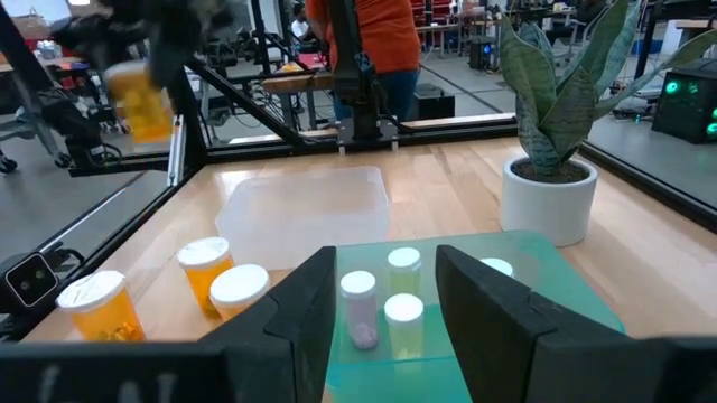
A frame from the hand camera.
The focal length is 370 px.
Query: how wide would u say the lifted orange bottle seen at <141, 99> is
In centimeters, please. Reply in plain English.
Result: That'd be about 4.3 centimetres.
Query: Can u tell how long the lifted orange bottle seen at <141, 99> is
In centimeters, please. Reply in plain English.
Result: 7.1 centimetres, roughly.
